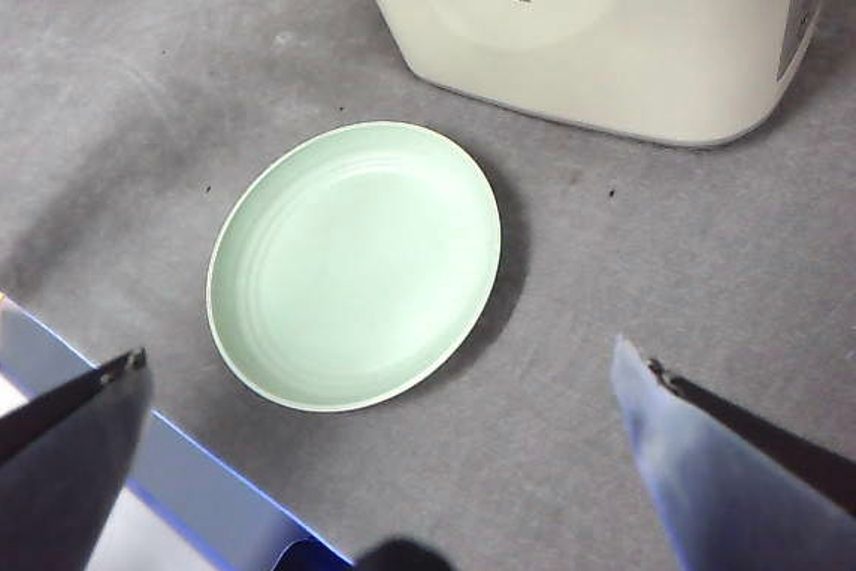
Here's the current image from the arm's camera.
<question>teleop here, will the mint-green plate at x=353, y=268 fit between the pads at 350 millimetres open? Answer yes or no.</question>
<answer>yes</answer>
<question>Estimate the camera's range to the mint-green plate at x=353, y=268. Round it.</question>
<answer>44 centimetres</answer>
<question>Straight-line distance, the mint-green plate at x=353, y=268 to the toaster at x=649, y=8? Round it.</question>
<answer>23 centimetres</answer>
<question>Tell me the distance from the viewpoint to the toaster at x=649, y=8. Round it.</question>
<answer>31 centimetres</answer>
